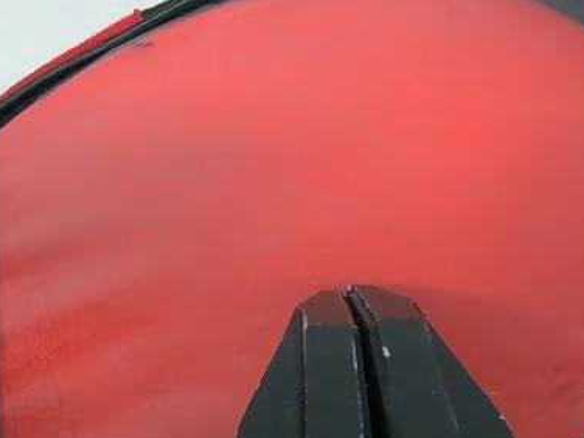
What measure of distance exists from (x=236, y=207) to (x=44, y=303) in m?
0.048

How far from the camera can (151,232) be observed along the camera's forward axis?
0.436 feet

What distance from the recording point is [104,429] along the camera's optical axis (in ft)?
0.364

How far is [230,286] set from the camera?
0.120 meters

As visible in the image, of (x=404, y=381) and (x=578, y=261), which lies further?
(x=578, y=261)

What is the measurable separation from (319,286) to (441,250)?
0.023 meters

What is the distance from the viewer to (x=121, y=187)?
0.470ft

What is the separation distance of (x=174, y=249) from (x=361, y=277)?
0.041 m

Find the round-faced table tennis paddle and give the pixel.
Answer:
[331, 170]

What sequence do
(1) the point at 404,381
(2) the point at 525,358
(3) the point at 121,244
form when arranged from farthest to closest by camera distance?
(3) the point at 121,244 > (2) the point at 525,358 > (1) the point at 404,381

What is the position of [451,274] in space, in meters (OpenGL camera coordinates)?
(0.028, -0.010, -0.108)

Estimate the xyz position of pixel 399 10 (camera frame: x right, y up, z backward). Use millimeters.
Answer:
(25, 50, -148)

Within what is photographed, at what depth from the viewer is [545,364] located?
96 millimetres

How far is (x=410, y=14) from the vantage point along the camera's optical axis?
14.7 centimetres

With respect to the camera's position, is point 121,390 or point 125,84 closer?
point 121,390

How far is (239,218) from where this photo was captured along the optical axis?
0.127m

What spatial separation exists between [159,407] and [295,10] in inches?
4.07

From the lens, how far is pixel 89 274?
5.24 inches
